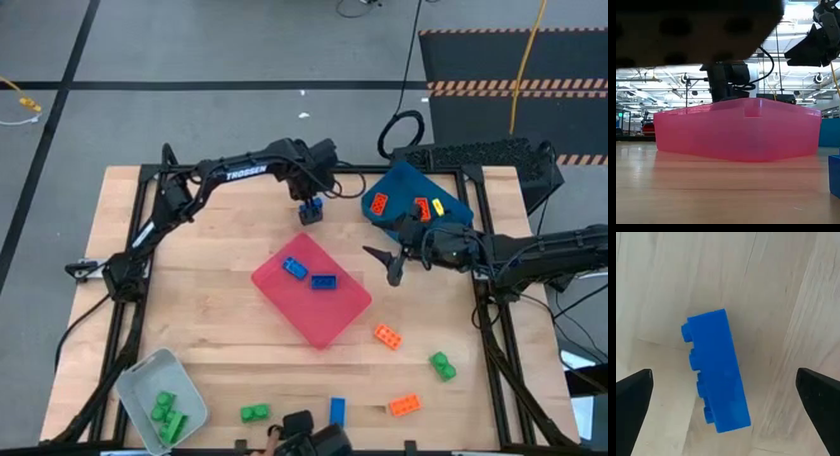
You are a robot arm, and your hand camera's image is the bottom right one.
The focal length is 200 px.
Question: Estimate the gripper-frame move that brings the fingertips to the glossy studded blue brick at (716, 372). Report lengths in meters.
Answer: left by 0.005 m; up by 0.008 m; back by 0.005 m

